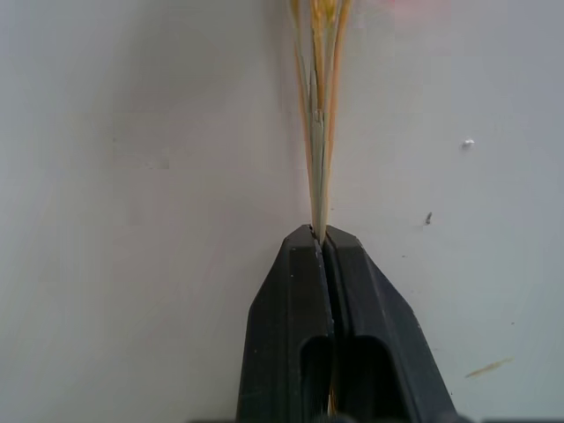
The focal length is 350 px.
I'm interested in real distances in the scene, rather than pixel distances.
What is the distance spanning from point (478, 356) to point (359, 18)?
0.11 m

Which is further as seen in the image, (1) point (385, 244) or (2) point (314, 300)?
(1) point (385, 244)

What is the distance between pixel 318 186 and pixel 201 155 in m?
0.04

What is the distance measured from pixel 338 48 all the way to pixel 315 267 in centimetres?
6.5

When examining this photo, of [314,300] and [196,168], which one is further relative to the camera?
[196,168]

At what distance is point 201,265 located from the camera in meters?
0.12

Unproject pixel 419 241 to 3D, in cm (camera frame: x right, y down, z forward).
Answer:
(4.3, 0.8, 11.0)

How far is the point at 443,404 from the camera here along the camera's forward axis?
5.5cm

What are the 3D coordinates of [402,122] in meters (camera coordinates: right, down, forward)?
(0.037, -0.029, 0.106)

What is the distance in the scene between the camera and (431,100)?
0.346 feet

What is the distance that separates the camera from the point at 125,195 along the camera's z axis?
0.12m

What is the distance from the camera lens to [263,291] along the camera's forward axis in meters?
0.07

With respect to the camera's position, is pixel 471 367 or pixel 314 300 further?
pixel 471 367

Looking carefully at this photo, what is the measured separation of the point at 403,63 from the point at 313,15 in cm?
3.1

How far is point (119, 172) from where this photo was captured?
0.12m

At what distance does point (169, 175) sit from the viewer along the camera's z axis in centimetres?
11.6

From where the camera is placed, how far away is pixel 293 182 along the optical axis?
0.11 m

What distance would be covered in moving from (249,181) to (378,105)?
0.153 feet

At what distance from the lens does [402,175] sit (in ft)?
0.35

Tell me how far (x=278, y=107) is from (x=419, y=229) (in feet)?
0.19

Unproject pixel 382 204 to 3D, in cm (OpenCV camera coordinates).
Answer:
(3.1, -0.3, 10.9)
